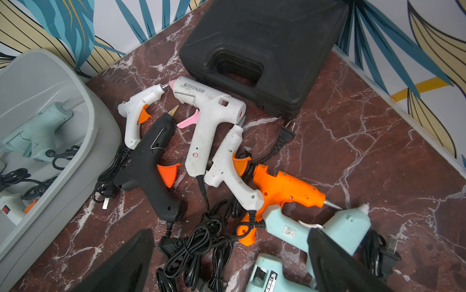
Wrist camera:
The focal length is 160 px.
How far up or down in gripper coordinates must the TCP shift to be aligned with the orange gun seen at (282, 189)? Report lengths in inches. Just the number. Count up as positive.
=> -2.9
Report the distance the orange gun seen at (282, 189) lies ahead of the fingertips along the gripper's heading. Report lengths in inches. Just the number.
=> 4.9
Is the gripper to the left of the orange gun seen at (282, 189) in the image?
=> yep
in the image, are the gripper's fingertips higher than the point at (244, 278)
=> yep
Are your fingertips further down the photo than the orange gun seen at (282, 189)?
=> yep
